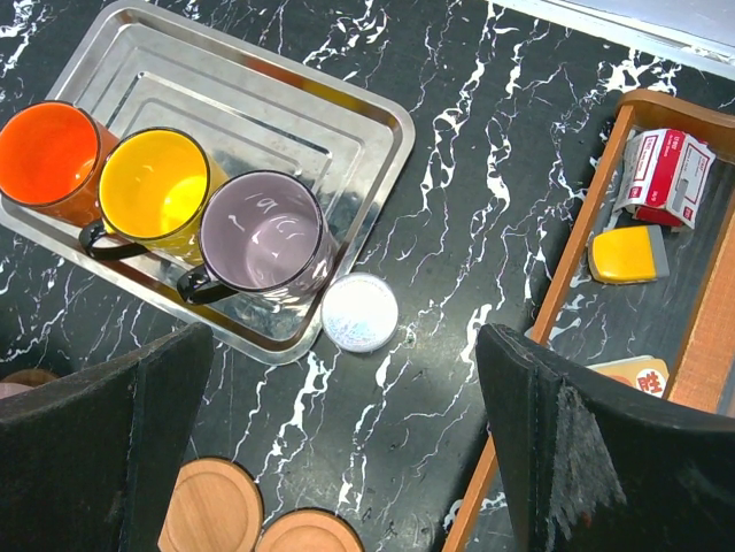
<question>Distance, please: fingertips to the rectangular steel tray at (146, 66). Tell me briefly.</question>
<answer>Looks like 0.434 meters.</answer>
<question>How far do the fingertips need to slide left or right to match up with the red-orange cup? Answer in a sentence.</question>
<answer>It's 0.253 meters to the left.</answer>
<question>How far ahead along the tool axis is the red-orange cup from the TCP? Tell me briefly.</question>
<answer>0.249 meters ahead.</answer>
